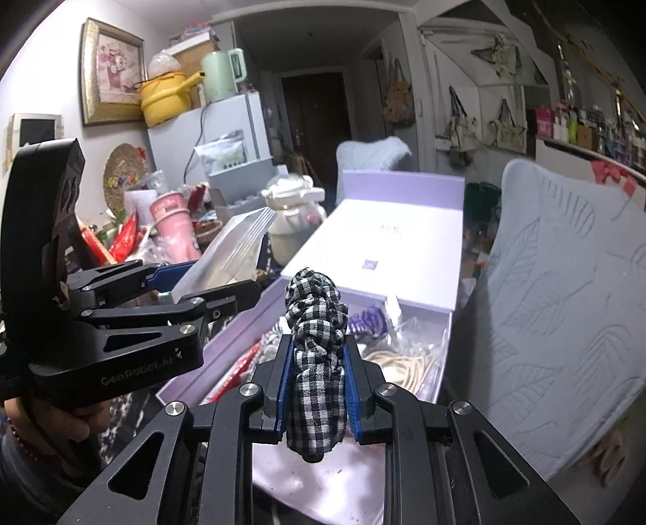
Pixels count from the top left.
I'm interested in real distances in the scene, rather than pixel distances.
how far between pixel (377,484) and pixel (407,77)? approximately 2.258 metres
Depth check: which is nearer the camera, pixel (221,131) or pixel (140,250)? pixel (140,250)
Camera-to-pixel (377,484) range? approximately 0.145 metres
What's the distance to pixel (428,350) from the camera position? approximately 0.192 metres
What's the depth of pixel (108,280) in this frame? approximately 0.118 metres
